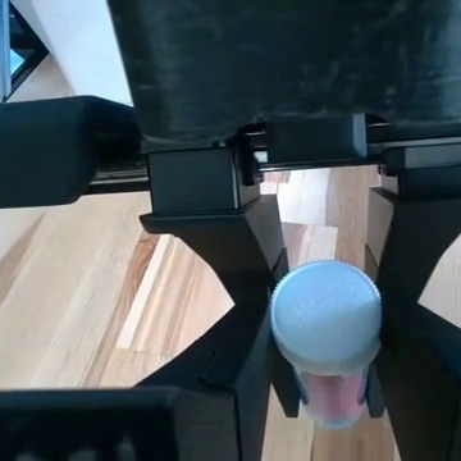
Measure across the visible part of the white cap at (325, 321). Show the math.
Real span: about 2.5 cm
Edge pixels: (325, 261), (325, 374)
Apparent span = 374 - 261 = 113 px
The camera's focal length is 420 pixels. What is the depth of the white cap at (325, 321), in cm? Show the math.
Depth = focal length * real span / apparent span = 420 * 2.5 / 113 = 9.3 cm
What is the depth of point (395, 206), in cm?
10.9
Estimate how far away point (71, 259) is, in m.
0.31
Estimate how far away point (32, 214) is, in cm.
33.7
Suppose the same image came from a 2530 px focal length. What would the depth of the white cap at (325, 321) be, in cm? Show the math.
Depth = focal length * real span / apparent span = 2530 * 2.5 / 113 = 56.0 cm
